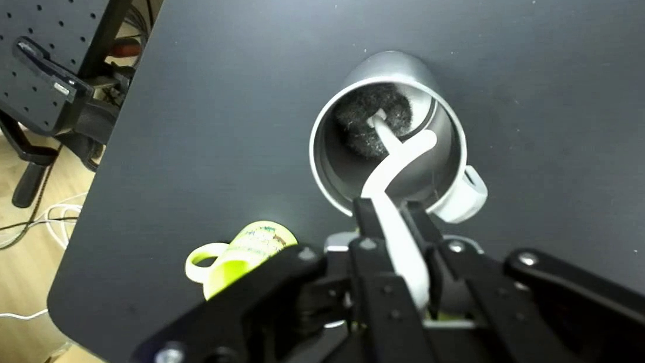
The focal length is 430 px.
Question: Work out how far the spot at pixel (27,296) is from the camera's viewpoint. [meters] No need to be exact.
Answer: 1.66

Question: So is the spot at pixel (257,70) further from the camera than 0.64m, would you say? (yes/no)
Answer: no

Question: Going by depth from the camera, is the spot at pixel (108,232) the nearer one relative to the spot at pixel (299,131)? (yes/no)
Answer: no

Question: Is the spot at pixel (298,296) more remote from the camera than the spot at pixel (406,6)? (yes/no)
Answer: no

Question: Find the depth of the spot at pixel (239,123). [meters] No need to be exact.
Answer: 0.49

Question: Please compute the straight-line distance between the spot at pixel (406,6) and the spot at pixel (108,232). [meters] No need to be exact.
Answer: 0.46

